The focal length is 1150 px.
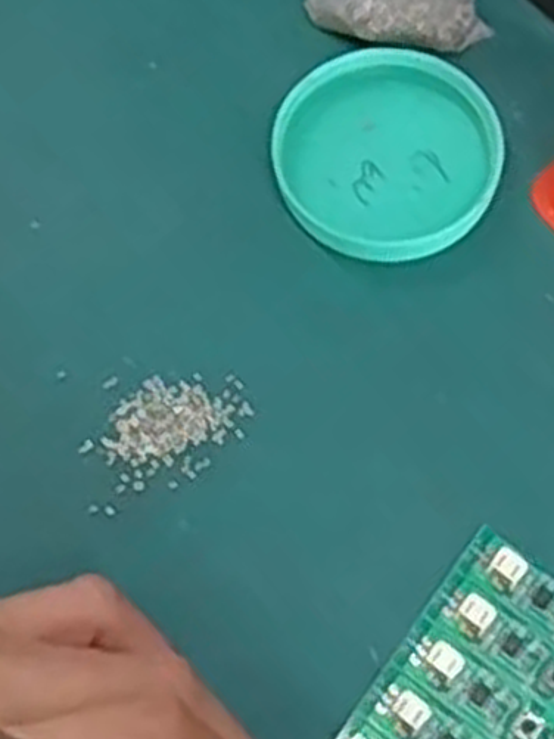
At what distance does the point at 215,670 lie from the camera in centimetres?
29.6

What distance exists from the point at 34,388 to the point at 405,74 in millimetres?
143

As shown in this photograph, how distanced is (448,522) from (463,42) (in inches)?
6.08

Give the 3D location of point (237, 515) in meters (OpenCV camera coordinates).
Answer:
(-0.009, 0.037, 0.309)

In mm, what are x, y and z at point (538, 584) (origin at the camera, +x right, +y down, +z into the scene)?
(67, 55, 295)

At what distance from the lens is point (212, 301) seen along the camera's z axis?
330 millimetres

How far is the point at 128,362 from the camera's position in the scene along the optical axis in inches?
12.82

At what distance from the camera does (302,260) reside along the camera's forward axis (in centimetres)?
33.3

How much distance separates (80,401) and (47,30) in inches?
5.17

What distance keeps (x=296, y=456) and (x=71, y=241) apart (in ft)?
0.308

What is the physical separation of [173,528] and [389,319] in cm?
8.2

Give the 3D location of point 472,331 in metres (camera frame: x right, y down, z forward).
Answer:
(0.056, -0.011, 0.323)

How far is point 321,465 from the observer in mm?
312

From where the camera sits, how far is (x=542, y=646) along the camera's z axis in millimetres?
290

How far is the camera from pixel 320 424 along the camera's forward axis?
1.036 feet

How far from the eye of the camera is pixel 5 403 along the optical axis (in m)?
0.325

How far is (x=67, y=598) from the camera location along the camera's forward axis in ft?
0.911
